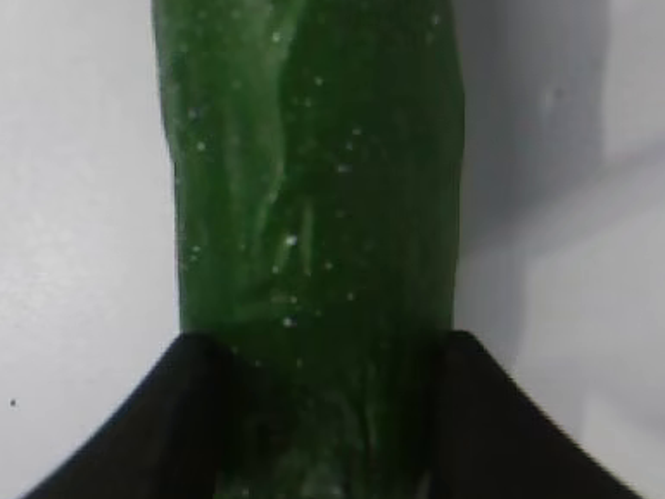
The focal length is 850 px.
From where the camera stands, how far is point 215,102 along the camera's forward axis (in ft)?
0.372

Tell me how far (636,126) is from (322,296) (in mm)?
67

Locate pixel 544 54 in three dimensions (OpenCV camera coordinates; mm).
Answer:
(36, -33, 144)

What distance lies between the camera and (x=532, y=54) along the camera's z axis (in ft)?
0.473

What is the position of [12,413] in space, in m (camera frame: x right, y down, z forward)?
(-0.069, 0.035, 0.185)

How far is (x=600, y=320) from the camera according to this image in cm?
15.0

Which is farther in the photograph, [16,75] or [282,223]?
[16,75]

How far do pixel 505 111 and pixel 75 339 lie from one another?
99 mm

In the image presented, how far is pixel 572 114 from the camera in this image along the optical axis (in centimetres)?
14.4

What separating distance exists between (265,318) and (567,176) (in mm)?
64

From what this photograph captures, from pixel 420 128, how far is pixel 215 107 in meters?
0.028

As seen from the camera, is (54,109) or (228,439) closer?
(228,439)

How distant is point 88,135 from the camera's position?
16.8 centimetres

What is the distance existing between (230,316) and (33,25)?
0.087 meters

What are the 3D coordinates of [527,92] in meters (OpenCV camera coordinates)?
(0.034, -0.027, 0.146)

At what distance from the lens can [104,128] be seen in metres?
0.167

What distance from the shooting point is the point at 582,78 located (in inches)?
5.62

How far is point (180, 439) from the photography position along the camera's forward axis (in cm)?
9.2

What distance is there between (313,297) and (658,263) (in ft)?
0.222

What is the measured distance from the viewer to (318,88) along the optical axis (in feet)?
0.356

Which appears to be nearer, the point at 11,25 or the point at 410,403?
the point at 410,403
